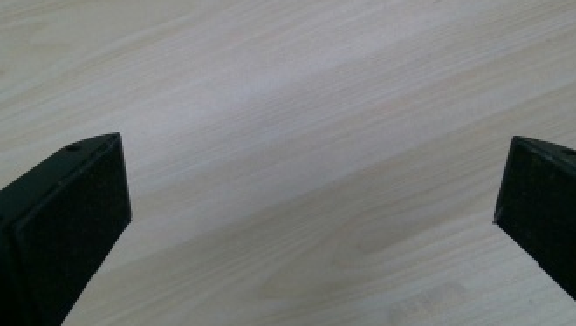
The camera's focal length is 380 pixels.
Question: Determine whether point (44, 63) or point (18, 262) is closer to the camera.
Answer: point (18, 262)

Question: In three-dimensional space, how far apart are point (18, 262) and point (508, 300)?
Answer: 19.6 centimeters

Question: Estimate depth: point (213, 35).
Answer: 21.5 centimeters

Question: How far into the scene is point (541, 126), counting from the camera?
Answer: 19.7 centimeters

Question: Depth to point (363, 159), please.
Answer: 19.7 centimeters

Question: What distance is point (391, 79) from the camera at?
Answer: 20.6 centimeters

